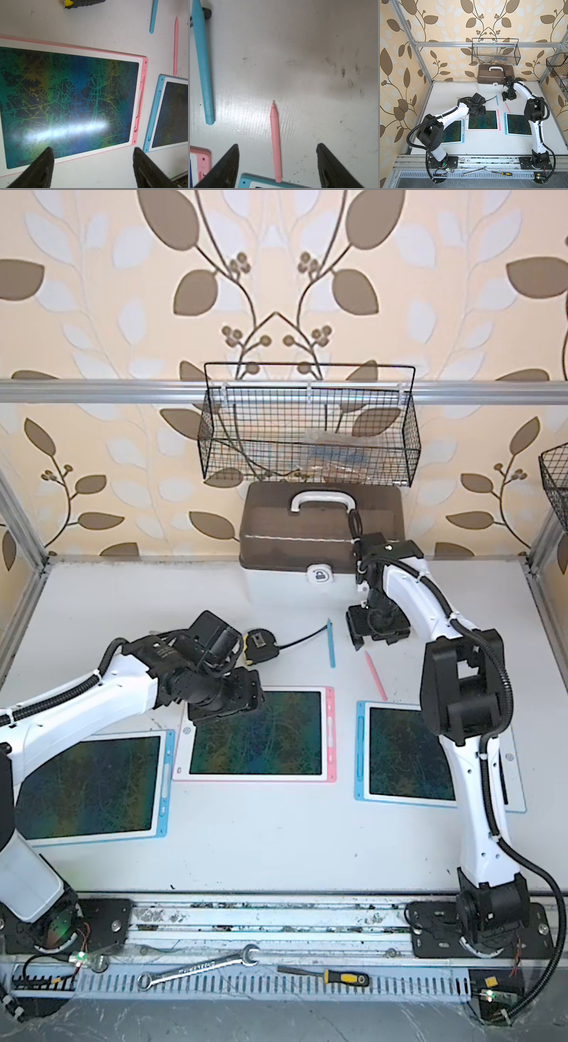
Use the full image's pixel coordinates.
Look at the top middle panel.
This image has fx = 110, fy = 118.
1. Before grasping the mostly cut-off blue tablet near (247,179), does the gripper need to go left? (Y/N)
Y
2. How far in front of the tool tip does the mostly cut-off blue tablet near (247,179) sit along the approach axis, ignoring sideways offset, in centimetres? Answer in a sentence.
Moving straight along its axis, the tool tip reaches the level of the mostly cut-off blue tablet near (247,179) after 2.6 cm.
